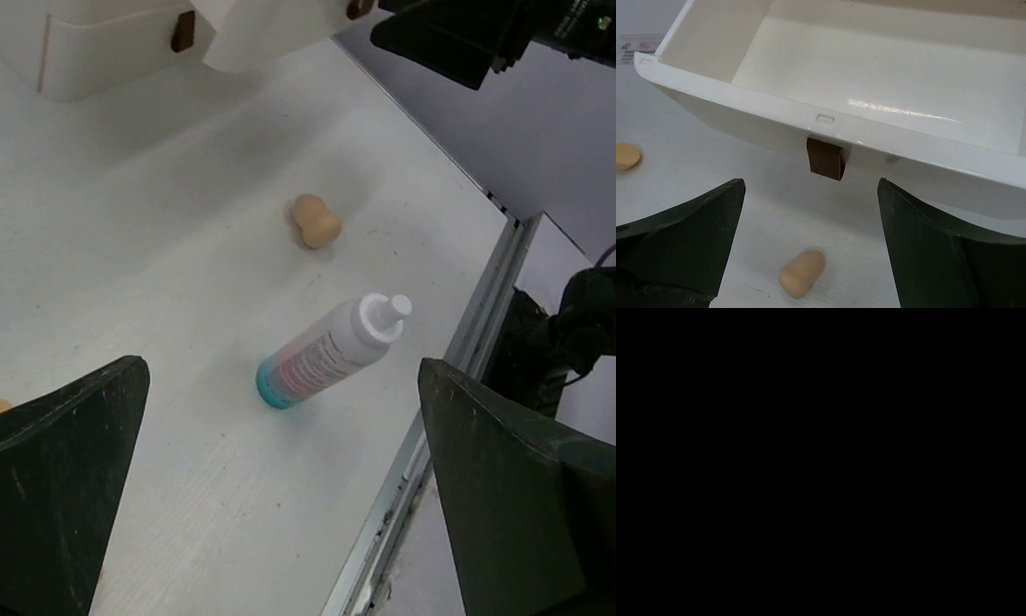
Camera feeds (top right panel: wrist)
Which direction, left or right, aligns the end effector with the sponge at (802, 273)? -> left
